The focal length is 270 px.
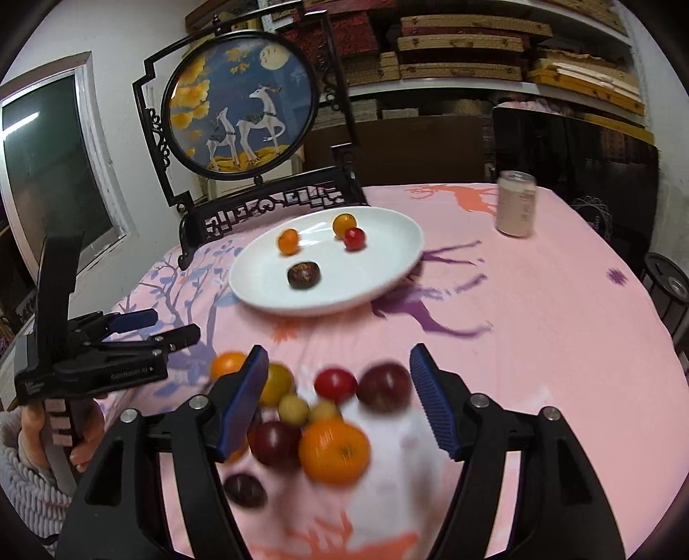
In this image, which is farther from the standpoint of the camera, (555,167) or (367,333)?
(555,167)

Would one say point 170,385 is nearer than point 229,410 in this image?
No

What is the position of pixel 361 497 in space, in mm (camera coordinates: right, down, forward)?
(13, 139, 128)

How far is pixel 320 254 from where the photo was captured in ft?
1.239

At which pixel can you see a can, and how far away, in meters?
[515, 210], 0.309 meters

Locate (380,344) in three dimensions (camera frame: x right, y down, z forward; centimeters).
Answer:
(3.6, 5.8, 23.5)

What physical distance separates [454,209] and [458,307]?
26.4cm

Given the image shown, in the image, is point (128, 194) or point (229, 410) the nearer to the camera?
point (229, 410)

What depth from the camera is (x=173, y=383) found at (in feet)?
0.745

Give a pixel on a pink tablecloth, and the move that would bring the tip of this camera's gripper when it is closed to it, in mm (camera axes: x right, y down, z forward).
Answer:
(538, 319), offset (193, 1, 76)

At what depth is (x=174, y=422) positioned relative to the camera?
0.200 ft

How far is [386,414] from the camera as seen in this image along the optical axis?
0.583 ft

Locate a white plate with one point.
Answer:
(387, 276)

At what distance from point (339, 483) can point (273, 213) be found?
21.30 inches

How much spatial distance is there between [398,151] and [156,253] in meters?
1.310

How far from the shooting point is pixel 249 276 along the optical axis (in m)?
0.350

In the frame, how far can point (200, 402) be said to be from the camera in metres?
0.072

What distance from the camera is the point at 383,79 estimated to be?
867 mm

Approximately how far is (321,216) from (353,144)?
0.513 feet

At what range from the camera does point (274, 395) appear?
18.5 cm
